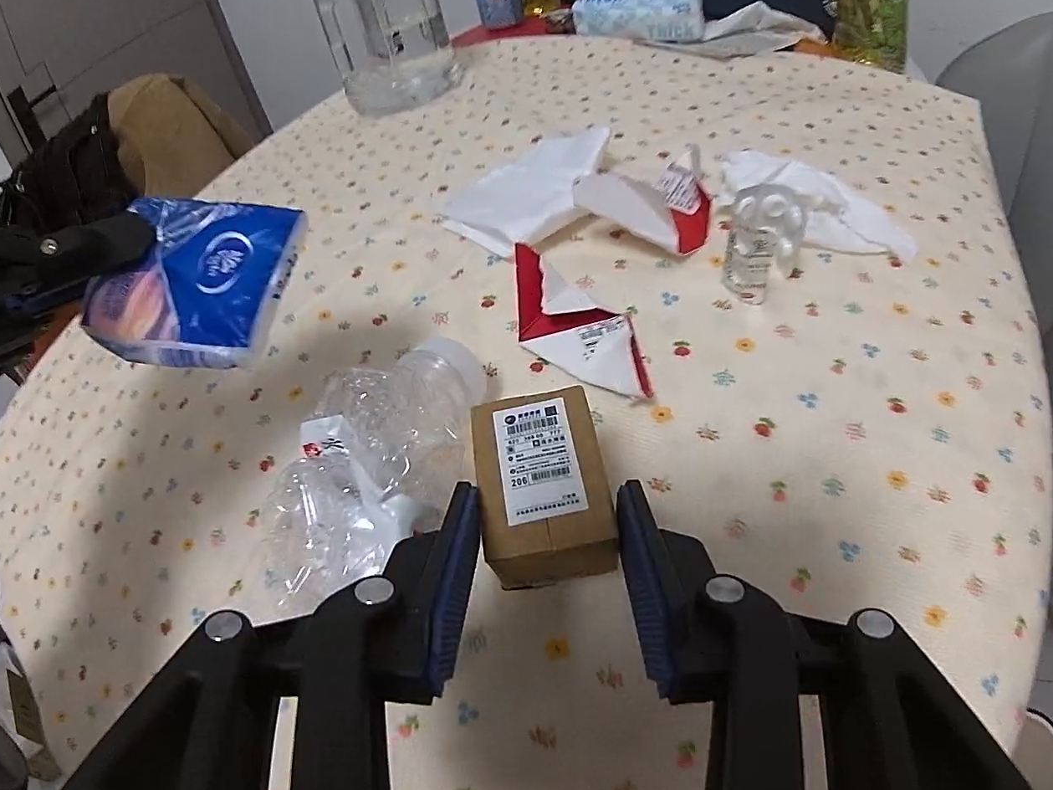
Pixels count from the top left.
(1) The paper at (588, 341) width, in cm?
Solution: 3.0 centimetres
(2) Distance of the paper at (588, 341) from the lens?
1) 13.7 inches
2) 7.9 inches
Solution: 2)
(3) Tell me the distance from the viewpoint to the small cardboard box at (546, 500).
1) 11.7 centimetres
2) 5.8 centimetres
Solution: 1)
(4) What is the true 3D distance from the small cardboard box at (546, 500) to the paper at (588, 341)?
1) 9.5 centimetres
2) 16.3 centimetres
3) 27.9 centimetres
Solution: 1)
